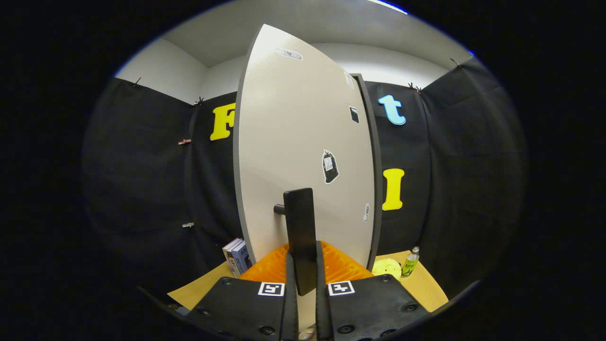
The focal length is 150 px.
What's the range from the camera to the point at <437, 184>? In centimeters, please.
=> roughly 81.1 centimeters
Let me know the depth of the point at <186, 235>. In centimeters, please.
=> roughly 74.8 centimeters
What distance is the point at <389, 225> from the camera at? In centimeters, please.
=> roughly 93.2 centimeters
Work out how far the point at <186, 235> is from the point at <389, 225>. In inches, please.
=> roughly 59.0 inches
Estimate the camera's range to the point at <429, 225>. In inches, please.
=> roughly 32.4 inches
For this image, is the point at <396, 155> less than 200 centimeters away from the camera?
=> yes
